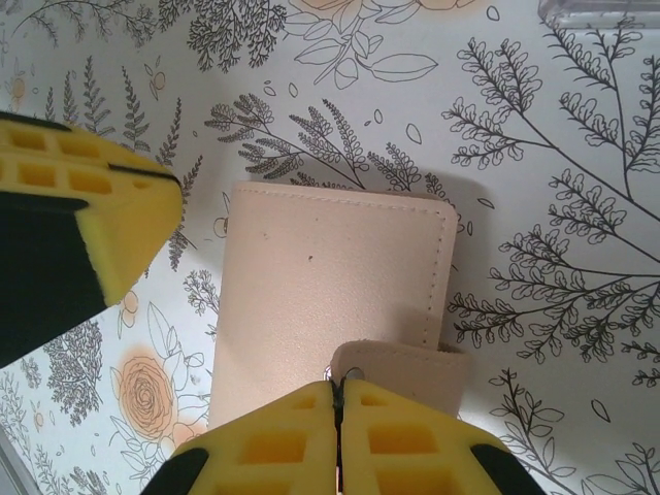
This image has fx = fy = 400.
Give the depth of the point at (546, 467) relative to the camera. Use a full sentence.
The z-distance from the camera to the point at (546, 467) is 104 mm.

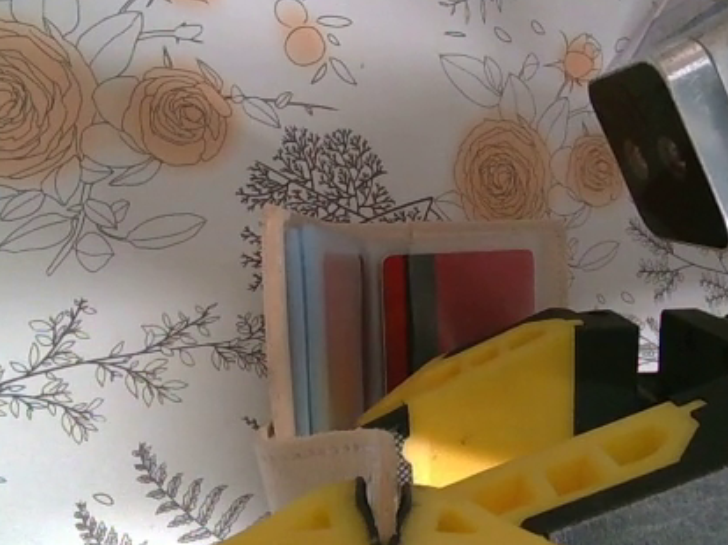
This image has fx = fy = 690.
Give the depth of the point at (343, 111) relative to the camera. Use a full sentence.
The z-distance from the camera to the point at (343, 111) is 203 mm.

